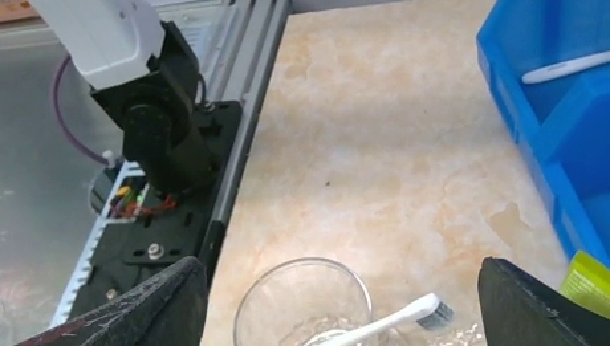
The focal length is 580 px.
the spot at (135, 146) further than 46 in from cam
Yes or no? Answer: No.
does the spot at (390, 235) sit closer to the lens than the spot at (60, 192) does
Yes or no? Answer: Yes.
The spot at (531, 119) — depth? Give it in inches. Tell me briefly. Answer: Its depth is about 17.1 in.
